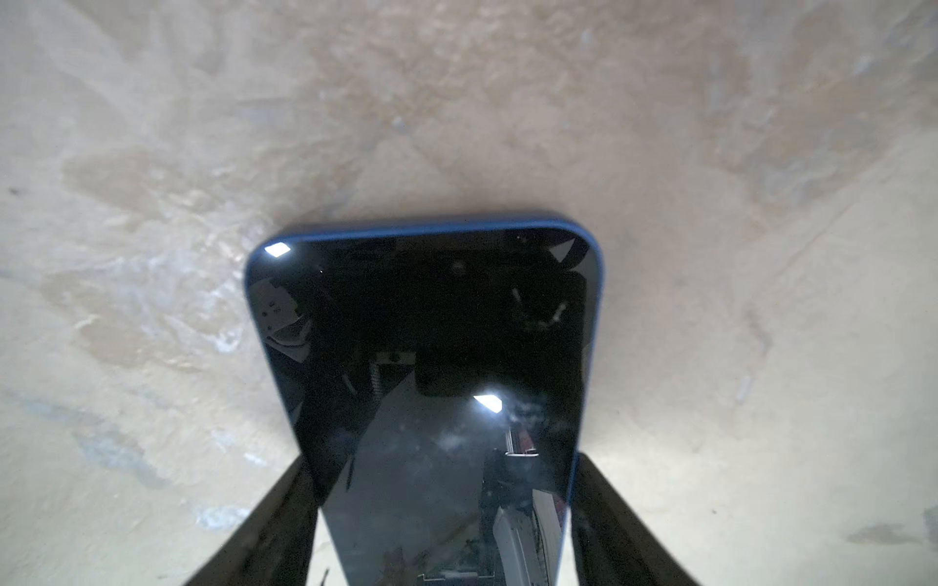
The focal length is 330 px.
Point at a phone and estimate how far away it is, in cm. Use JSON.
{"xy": [425, 328], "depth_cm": 6.7}
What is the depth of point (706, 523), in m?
0.115
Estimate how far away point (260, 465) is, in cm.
8.9
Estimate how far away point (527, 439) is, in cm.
7.8
